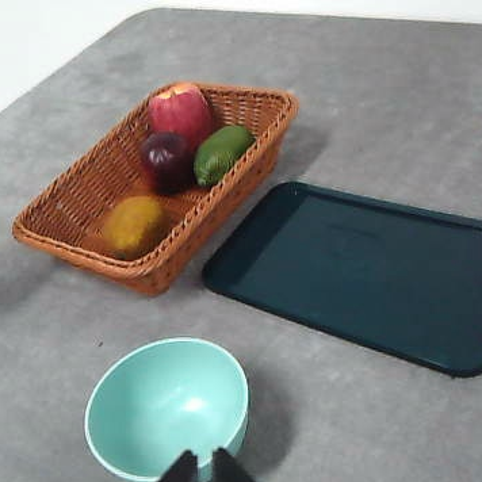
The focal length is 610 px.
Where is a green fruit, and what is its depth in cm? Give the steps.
Location: (224, 153)
Edges: (195, 179), (242, 126)
Size in pixels = √((242 − 195)² + (179 − 126)²) = 71 px
True size ≈ 7.3 cm
Depth = focal length × true size / size in pixels = 610 × 7.3 / 71 = 62.7 cm
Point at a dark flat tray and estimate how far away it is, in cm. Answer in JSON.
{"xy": [382, 271], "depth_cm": 53.1}
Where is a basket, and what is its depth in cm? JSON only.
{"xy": [62, 217], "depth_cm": 65.1}
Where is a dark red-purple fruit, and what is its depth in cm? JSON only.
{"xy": [163, 159], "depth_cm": 63.2}
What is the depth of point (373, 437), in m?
0.434
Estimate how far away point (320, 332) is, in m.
0.509
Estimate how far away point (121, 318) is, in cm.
57.8
